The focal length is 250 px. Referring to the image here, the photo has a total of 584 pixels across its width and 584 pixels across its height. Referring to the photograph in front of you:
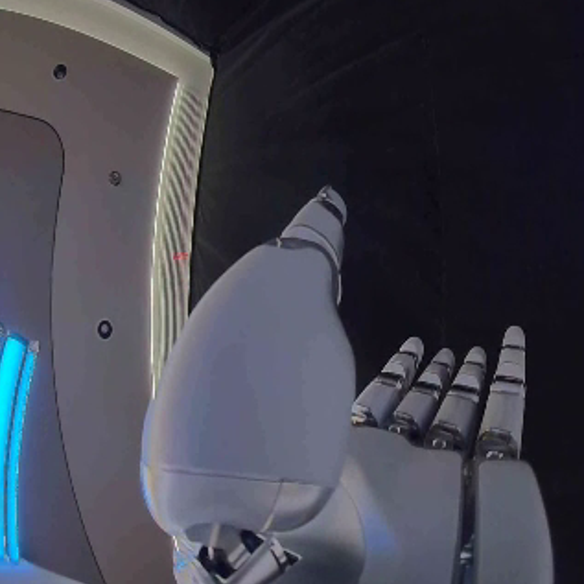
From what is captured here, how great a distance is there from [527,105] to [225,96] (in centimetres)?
141.2

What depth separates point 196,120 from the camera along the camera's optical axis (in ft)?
4.613

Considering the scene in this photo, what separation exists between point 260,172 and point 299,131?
220mm

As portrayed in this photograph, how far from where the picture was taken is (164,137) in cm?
134.1

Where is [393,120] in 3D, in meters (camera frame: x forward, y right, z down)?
(0.570, 0.264, -0.374)

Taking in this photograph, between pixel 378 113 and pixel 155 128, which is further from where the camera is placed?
pixel 155 128

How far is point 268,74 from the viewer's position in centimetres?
96.5

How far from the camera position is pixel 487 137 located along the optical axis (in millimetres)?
400

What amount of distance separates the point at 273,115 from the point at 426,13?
648mm

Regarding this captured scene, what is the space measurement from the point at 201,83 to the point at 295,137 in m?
1.127

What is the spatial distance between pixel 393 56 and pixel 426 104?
0.185 meters

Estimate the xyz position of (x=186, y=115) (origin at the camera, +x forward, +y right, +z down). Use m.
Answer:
(1.383, -0.705, -0.887)

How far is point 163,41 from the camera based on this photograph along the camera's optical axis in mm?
1300

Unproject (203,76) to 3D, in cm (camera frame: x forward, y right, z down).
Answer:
(144.0, -66.2, -117.8)

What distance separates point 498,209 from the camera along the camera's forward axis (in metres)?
0.393

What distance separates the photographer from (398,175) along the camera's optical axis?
1.859ft

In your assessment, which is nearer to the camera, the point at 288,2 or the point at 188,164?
the point at 288,2

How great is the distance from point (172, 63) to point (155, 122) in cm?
40.0

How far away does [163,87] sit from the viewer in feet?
4.355

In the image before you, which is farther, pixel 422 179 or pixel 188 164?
pixel 188 164

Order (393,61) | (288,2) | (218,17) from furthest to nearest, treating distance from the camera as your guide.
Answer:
(218,17) > (288,2) > (393,61)

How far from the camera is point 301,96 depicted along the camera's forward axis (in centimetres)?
81.3

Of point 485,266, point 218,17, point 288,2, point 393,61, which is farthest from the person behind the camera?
point 218,17
